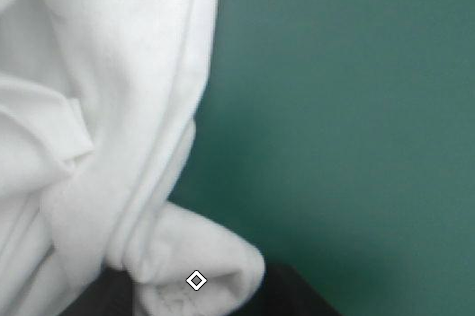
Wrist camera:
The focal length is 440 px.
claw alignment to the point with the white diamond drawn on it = Left by 0.1 cm, up by 0.6 cm.
